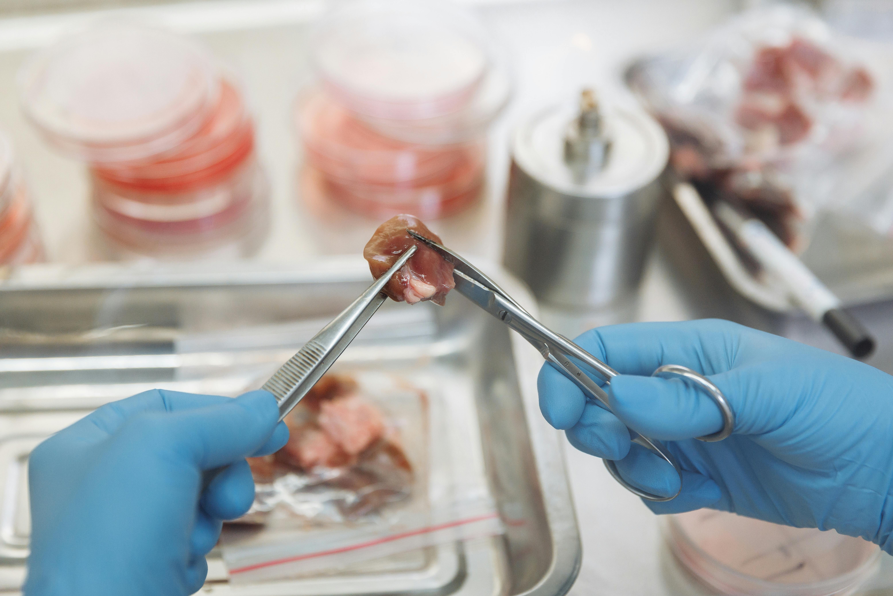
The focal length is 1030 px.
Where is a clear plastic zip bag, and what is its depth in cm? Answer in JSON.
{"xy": [362, 492], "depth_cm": 44.1}
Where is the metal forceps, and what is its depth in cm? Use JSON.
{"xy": [572, 357], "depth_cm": 37.0}
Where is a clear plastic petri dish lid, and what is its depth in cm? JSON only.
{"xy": [119, 90], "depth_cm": 51.0}
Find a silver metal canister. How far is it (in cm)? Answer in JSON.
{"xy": [583, 202], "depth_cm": 45.4}
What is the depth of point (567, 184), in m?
0.456
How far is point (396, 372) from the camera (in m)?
0.494
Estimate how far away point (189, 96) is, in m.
0.505
